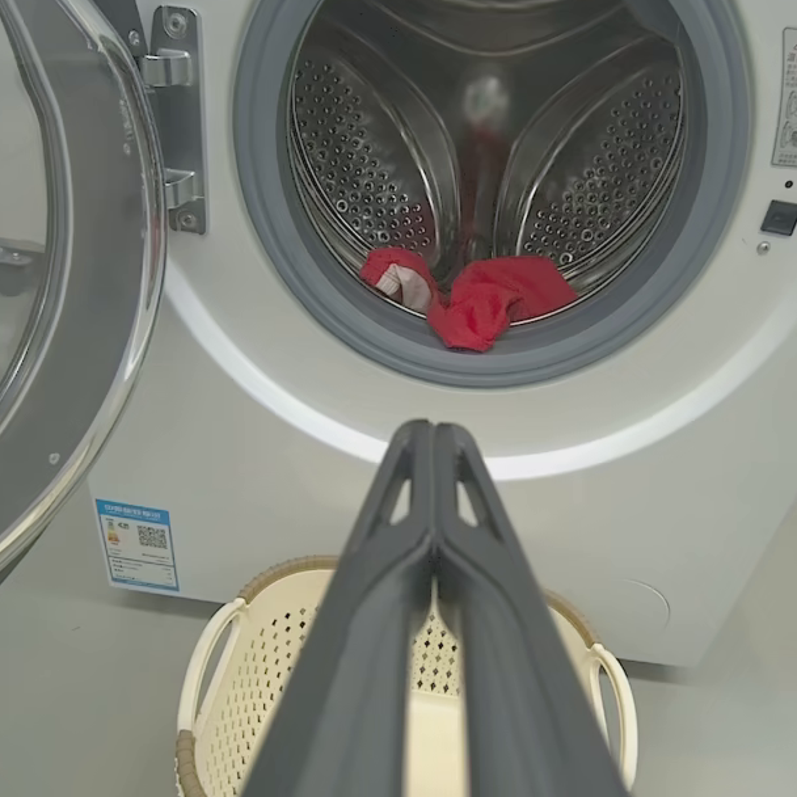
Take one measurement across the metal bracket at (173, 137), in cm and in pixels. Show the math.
True size ≈ 13.8 cm
Edge pixels: (168, 5), (177, 229)
Size in the image = √((177 - 168)² + (229 - 5)²) = 224 px
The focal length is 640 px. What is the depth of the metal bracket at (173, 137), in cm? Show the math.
Distance from the camera = focal length × true size / size in the image = 640 × 13.8 / 224 = 39.4 cm
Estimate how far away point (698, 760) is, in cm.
58.0
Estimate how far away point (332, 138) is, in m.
0.496
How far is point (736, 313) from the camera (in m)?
0.452
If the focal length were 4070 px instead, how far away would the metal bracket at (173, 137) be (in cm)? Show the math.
Distance from the camera = focal length × true size / size in the image = 4070 × 13.8 / 224 = 250.7 cm
